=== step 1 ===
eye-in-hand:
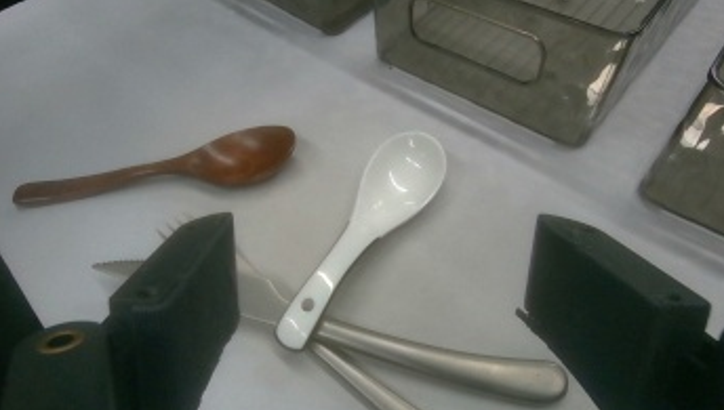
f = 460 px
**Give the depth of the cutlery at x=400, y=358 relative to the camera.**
20.0 cm

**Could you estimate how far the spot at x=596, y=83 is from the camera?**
22.9 cm

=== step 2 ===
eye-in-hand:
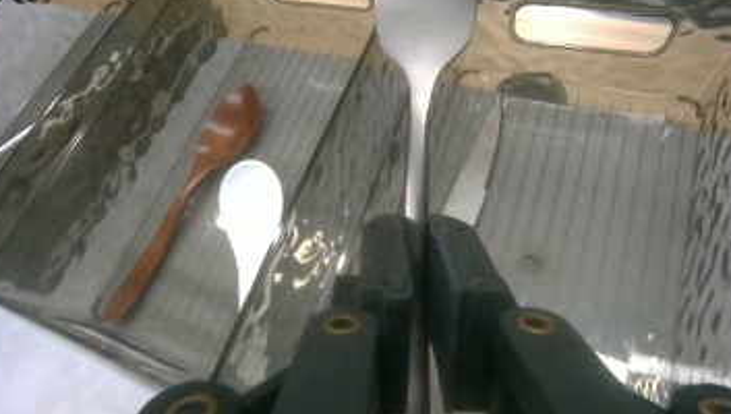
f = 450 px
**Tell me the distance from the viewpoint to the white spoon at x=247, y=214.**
28.4 cm

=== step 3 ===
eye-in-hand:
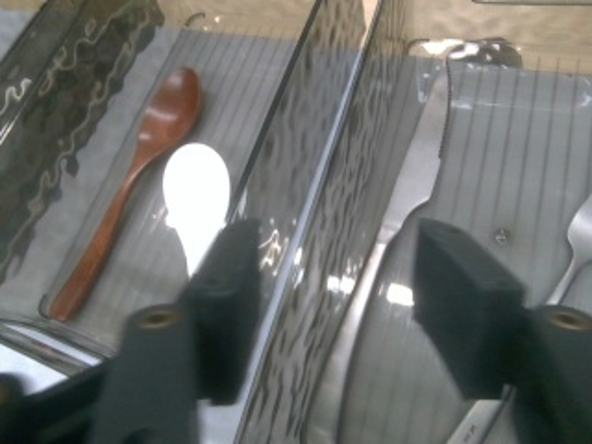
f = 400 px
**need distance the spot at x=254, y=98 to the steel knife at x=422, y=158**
12.3 cm

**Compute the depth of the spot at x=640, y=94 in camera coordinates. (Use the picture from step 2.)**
27.3 cm

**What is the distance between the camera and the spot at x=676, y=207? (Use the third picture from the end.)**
23.2 cm

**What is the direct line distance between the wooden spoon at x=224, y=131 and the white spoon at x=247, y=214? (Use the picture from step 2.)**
6.5 cm

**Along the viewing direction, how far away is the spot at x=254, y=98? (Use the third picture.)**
27.9 cm

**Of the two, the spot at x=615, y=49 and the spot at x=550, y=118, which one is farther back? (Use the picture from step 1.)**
The spot at x=550, y=118

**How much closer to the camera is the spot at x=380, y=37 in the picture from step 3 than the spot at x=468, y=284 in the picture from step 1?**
3.5 cm

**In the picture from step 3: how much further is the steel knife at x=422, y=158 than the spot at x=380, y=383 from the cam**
3.7 cm

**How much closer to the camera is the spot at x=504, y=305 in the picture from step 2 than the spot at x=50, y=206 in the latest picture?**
19.2 cm

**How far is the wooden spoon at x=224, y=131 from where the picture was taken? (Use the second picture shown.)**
31.0 cm

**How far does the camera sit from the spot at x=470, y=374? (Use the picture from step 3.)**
7.4 cm

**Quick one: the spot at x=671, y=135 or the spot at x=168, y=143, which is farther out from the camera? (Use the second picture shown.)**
The spot at x=168, y=143

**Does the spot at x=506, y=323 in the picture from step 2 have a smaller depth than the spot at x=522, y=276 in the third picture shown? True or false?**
True

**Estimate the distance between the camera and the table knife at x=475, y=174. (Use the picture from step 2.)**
27.7 cm

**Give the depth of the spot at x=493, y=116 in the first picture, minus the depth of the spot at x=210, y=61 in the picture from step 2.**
-7.9 cm

